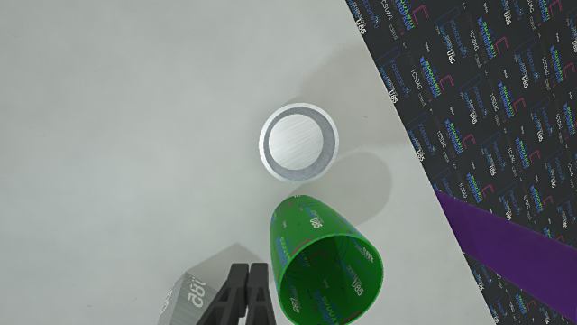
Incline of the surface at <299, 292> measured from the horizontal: 88 deg
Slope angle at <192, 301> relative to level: 90 deg
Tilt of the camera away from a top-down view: 17 deg
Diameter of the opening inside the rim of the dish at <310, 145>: 5.6 cm
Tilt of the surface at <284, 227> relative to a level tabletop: 87 deg
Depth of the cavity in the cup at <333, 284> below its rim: 7.8 cm
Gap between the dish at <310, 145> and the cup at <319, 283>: 1.2 cm
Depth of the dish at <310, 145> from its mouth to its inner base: 1.2 cm
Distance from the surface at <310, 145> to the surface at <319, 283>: 10.5 cm
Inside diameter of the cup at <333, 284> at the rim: 6.2 cm
